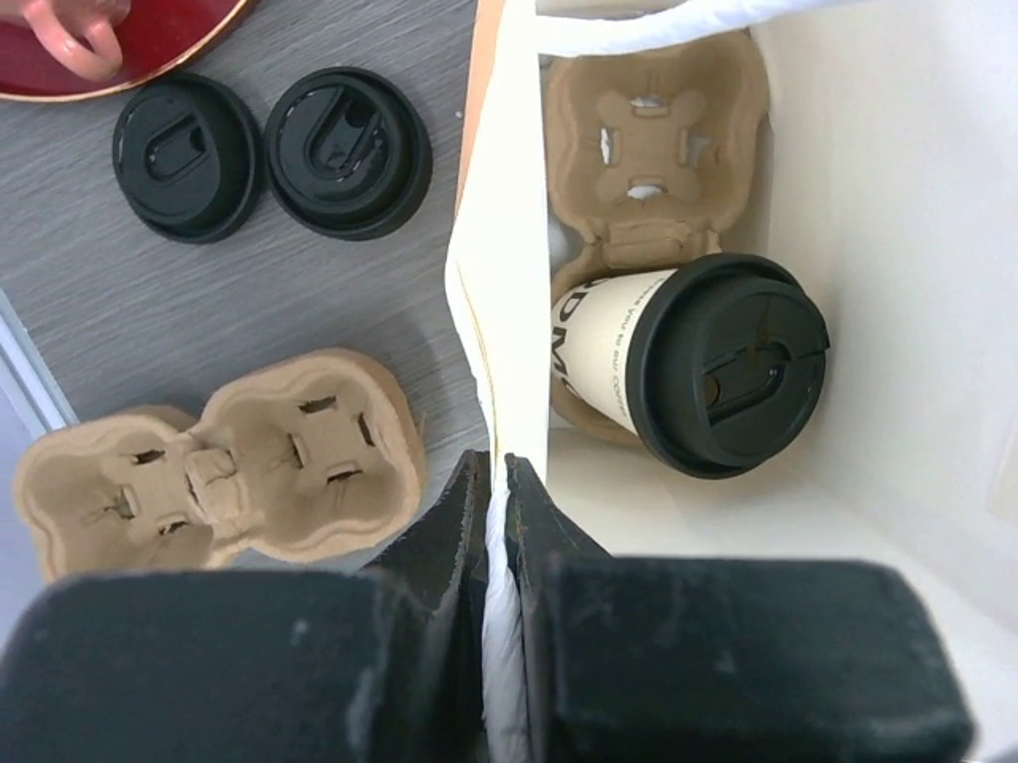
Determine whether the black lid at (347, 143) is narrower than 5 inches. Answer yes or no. yes
